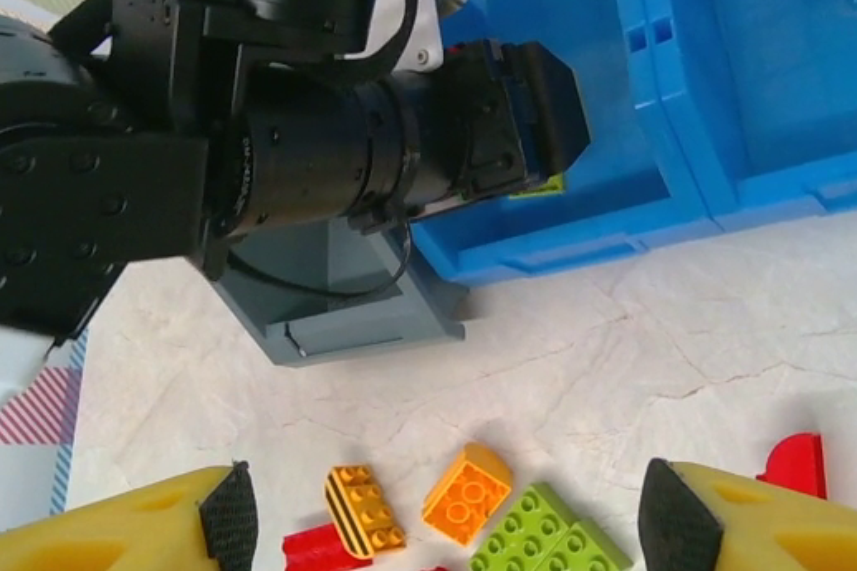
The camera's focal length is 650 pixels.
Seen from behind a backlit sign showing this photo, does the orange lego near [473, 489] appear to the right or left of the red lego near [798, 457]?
right
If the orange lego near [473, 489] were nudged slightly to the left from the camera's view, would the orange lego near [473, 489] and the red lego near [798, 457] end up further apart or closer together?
further apart
